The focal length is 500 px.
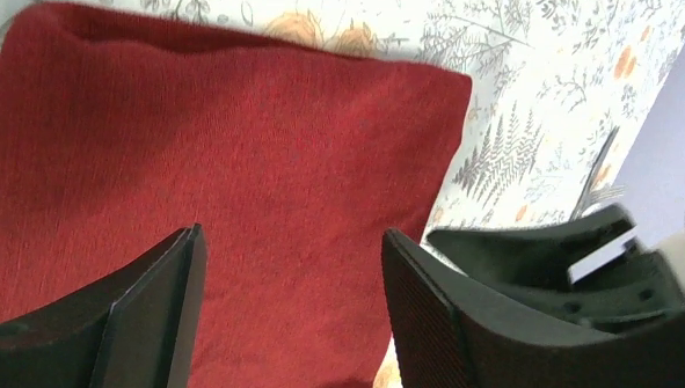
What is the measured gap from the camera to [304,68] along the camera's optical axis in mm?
205

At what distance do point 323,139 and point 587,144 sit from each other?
1.552 ft

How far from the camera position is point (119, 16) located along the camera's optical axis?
149 millimetres

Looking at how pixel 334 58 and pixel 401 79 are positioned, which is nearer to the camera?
pixel 334 58

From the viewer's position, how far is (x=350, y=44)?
0.238m

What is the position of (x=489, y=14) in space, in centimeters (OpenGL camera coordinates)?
(9.3, 11.4, -31.9)

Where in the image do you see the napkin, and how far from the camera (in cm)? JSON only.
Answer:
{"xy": [210, 154], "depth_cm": 18.9}

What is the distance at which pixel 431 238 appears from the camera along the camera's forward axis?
0.350 m

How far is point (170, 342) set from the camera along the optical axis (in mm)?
109

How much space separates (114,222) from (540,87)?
0.370 meters

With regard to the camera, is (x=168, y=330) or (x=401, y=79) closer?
(x=168, y=330)

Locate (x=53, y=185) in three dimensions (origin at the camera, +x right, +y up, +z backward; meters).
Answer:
(-0.092, 0.002, -0.151)

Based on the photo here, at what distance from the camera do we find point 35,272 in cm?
16.1

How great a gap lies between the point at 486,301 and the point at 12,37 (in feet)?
0.445

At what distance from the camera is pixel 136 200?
0.175m

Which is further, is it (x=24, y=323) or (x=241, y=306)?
(x=241, y=306)

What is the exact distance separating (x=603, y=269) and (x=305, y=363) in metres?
0.197

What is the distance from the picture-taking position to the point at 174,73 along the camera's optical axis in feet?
0.537
